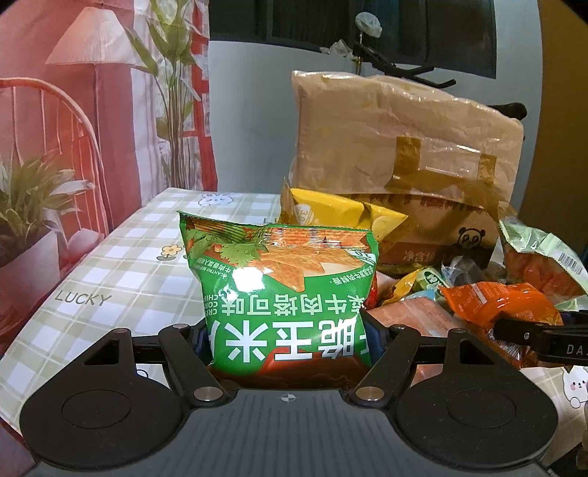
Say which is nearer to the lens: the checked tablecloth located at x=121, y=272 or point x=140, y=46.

The checked tablecloth located at x=121, y=272

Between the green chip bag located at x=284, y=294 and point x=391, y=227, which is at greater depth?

Point x=391, y=227

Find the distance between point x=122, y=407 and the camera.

4.8 cm

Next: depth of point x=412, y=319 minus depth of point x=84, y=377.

15.2 cm

